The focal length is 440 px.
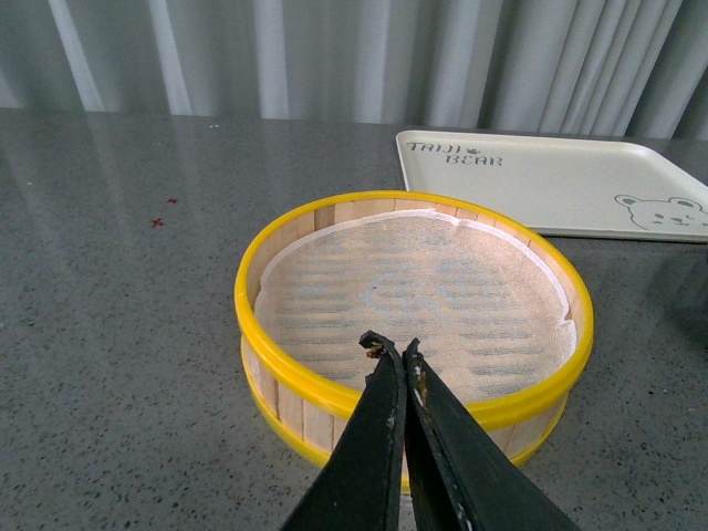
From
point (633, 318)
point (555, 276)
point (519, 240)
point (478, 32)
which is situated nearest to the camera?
point (555, 276)

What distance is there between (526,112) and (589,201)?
23.0 centimetres

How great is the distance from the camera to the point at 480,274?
0.334 m

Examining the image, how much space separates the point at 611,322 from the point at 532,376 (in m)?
0.139

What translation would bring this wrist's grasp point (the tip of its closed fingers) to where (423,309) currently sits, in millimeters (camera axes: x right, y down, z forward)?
(39, 4, 201)

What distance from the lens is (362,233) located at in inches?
14.29

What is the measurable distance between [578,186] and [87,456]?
1.883ft

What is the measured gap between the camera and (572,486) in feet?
0.762

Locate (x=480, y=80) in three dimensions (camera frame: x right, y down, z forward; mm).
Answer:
(192, -291, 665)

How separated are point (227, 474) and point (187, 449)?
1.10 inches

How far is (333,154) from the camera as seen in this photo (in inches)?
24.00

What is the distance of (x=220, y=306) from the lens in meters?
0.338

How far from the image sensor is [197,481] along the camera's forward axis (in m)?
0.225

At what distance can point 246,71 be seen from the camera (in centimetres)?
67.4

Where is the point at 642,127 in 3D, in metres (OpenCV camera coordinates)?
(0.475, -0.239, 0.721)

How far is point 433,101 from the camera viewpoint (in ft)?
2.296

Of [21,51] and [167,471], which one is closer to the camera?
[167,471]

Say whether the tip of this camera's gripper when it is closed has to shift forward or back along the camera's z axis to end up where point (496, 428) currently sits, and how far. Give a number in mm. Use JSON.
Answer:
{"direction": "forward", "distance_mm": 96}

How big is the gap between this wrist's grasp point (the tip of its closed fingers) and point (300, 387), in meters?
0.114

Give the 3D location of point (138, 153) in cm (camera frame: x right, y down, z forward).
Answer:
(-28.7, -16.0, 58.7)

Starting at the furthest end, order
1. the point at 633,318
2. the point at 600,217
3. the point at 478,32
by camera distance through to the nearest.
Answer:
the point at 478,32 → the point at 600,217 → the point at 633,318

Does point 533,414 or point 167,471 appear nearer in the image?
point 533,414

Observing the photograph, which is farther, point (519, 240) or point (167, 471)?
point (519, 240)

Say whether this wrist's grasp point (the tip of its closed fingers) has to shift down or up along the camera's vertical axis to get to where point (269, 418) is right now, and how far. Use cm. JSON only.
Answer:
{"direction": "down", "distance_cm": 6.1}

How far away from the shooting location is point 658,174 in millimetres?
603

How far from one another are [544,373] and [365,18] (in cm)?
56.9

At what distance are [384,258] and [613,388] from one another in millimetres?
182
